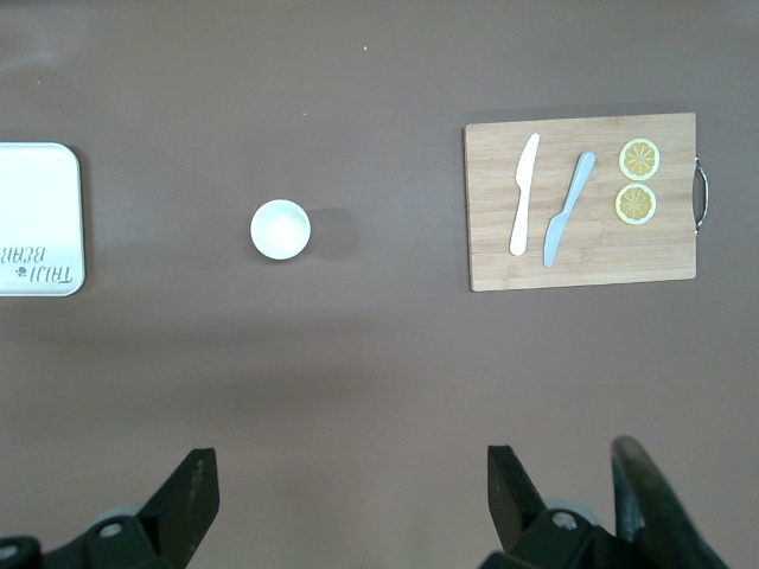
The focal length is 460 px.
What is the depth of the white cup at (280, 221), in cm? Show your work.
Real size: about 7.7 cm
Edges: (280, 199), (280, 259)
Apparent size = 259 - 199 = 60 px
Depth = focal length * real size / apparent size = 460 * 7.7 / 60 = 59.0 cm
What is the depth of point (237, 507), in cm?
70.2
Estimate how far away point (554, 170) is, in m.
0.649
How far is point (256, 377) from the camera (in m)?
0.687
